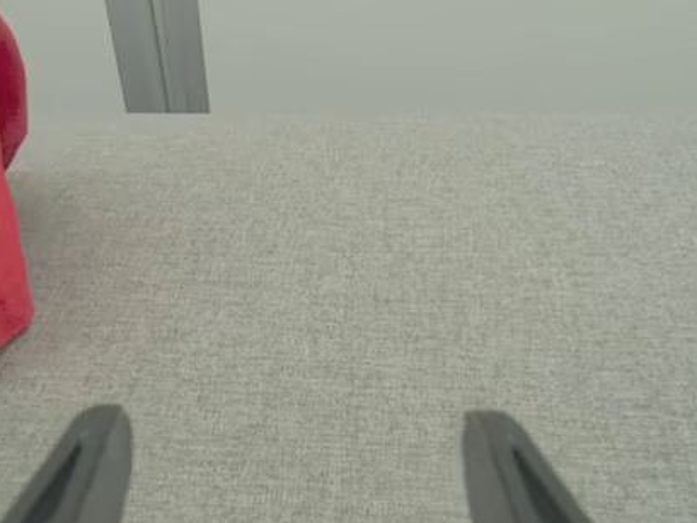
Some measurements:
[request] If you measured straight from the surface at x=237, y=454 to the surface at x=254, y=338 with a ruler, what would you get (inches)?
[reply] 1.9 in
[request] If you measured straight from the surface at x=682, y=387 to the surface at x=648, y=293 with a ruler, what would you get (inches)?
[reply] 1.8 in
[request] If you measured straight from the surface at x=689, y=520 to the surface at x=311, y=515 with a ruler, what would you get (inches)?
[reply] 3.6 in
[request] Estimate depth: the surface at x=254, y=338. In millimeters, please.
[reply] 258 mm
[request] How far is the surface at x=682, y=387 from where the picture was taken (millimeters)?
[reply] 244 mm
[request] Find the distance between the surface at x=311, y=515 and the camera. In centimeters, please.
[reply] 20.2 cm
